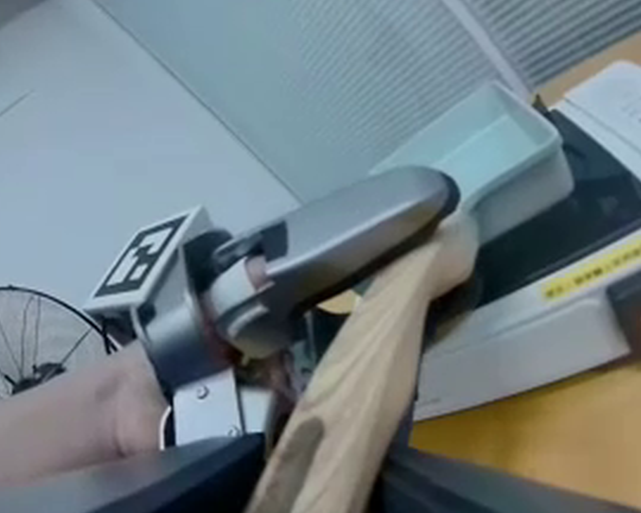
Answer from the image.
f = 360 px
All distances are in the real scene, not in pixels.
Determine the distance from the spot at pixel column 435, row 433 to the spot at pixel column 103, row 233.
1.49 meters
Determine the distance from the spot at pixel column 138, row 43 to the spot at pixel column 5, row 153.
0.79 meters
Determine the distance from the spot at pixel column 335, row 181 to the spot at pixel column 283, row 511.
1.42 meters
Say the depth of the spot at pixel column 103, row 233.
1.34 meters
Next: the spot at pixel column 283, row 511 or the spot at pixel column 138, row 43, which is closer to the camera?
the spot at pixel column 283, row 511
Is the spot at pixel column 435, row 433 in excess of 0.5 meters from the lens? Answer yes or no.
no
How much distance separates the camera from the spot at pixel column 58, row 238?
1.27 meters
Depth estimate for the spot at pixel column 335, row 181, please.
1.45 meters
